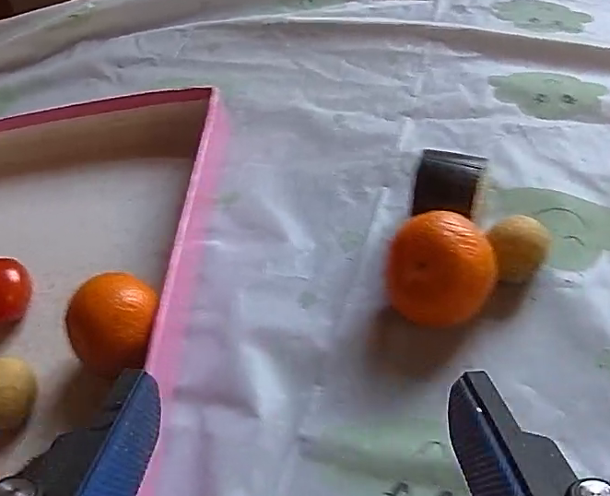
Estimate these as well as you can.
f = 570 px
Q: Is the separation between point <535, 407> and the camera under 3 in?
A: no
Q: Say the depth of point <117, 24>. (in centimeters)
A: 41.5 cm
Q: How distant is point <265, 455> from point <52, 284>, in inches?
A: 5.3 in
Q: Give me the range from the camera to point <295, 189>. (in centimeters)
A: 26.7 cm
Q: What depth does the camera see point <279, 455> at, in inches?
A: 7.1 in
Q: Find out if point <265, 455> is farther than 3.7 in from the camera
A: yes
